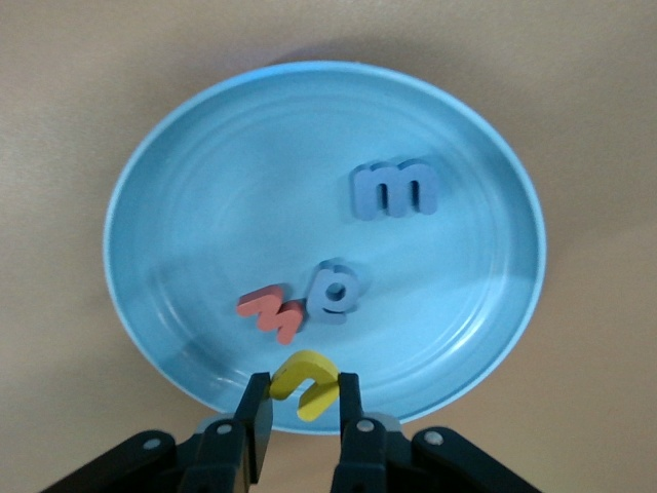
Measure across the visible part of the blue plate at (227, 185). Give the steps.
Real span: about 18.7 cm
Edge pixels: (104, 228), (546, 251)
Span in pixels = sqrt((546 - 104)^2 + (251 - 228)^2) = 443 px
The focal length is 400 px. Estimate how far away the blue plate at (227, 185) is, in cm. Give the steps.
Distance = focal length * real span / span in pixels = 400 * 18.7 / 443 = 16.9 cm
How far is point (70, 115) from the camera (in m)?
0.168
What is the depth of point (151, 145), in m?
0.150
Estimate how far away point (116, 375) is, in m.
0.244
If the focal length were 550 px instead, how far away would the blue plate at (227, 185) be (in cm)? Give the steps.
Distance = focal length * real span / span in pixels = 550 * 18.7 / 443 = 23.2 cm
